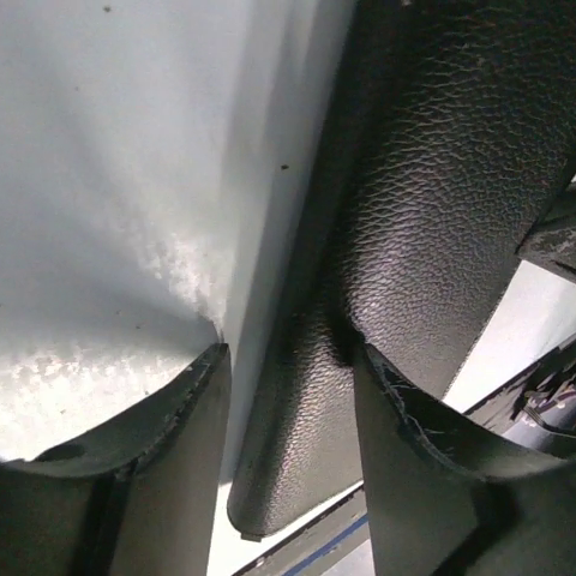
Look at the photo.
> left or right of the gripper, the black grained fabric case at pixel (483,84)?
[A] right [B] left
A
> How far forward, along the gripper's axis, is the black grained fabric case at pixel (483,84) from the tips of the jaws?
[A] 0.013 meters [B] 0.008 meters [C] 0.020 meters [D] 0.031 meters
D
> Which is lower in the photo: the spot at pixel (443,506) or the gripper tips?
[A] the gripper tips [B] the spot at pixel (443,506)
B
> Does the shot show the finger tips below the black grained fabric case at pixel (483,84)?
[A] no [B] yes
B
